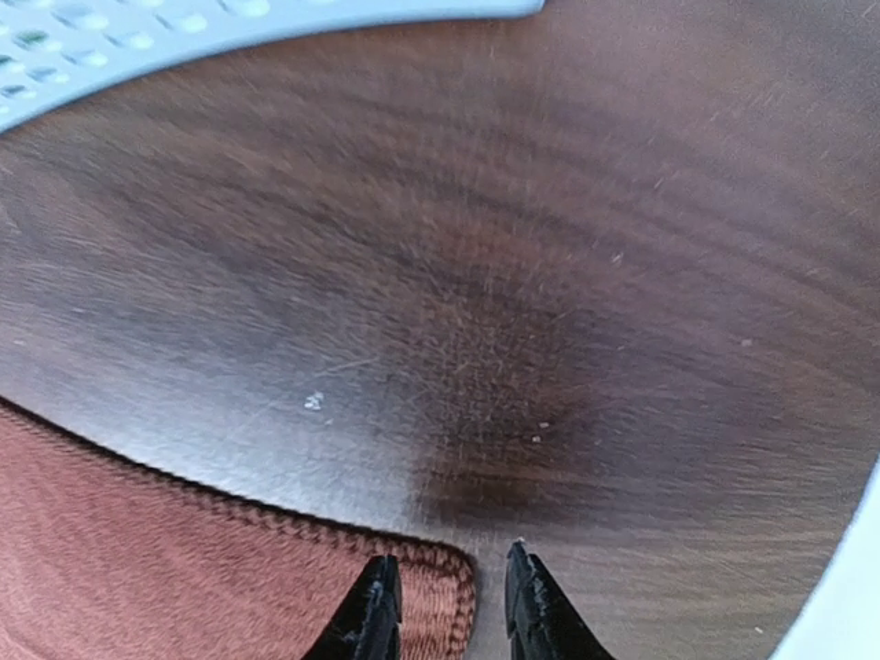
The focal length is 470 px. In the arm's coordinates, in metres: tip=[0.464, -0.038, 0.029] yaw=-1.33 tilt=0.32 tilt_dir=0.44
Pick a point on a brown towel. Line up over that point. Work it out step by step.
Brown towel: pixel (129, 563)
Going straight down, the gripper lands at: (457, 543)
Error right in the image: about -0.111 m
Error up in the image: about -0.025 m
Image right, in the arm's axes = (cos(yaw), sin(yaw)) = (cos(-1.33), sin(-1.33)) = (0.238, -0.971)
Image up, in the arm's axes = (-sin(yaw), cos(yaw)) = (0.971, 0.238)
Move = error right * image right + error up * image up = -0.111 * (0.238, -0.971) + (-0.025) * (0.971, 0.238) = (-0.051, 0.102) m
Goal = tip + move = (0.464, -0.038) + (-0.051, 0.102) = (0.413, 0.064) m
Distance to move = sqrt((-0.051)^2 + 0.102^2) = 0.114 m
Lined up before the move (within 0.02 m)? 0.114 >= 0.02, so no
